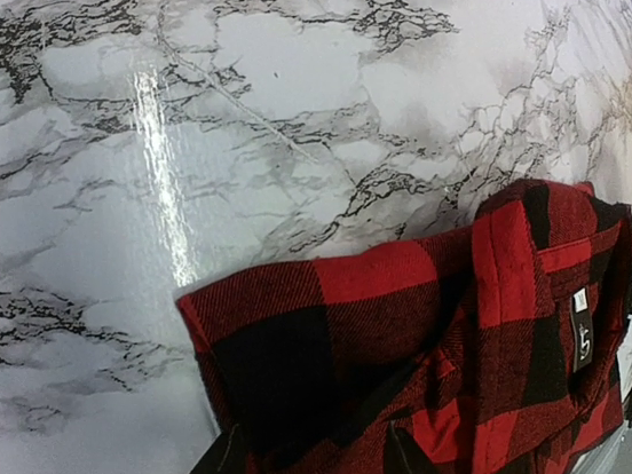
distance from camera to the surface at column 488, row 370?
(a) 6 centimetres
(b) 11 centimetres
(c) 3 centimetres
b
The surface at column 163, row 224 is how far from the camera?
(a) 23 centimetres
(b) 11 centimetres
b
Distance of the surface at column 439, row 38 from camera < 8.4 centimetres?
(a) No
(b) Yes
a
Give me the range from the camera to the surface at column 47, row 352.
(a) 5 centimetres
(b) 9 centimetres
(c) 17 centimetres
b
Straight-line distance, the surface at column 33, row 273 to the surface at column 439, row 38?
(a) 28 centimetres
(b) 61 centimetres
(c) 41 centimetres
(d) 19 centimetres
d
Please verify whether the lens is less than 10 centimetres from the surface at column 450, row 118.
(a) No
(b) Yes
a
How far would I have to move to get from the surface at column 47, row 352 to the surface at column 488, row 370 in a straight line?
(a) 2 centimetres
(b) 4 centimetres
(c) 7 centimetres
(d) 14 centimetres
d
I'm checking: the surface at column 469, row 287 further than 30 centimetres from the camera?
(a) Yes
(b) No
b
